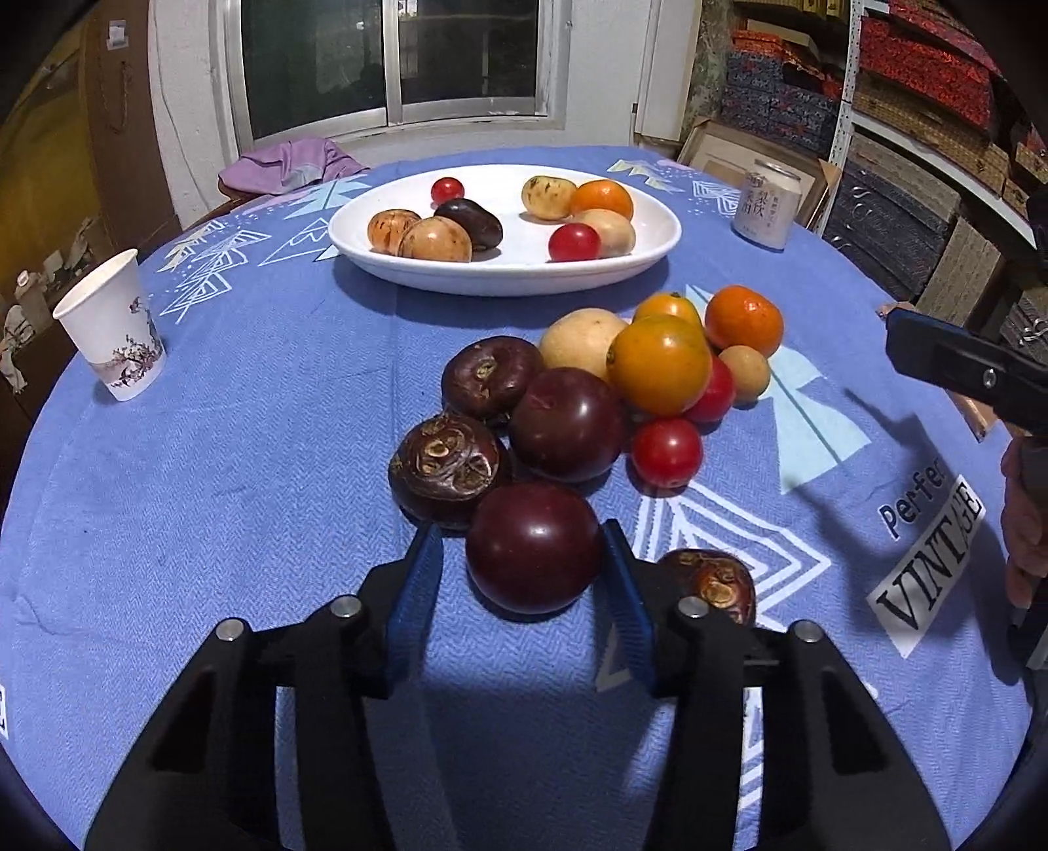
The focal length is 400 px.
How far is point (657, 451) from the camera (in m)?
0.136
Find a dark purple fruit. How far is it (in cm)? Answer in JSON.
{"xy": [534, 547], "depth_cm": 9.8}
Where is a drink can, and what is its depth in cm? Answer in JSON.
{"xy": [767, 203], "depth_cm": 29.6}
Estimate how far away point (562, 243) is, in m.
0.217
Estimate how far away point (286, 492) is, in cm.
13.8
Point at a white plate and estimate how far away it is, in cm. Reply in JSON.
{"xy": [505, 279], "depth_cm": 18.5}
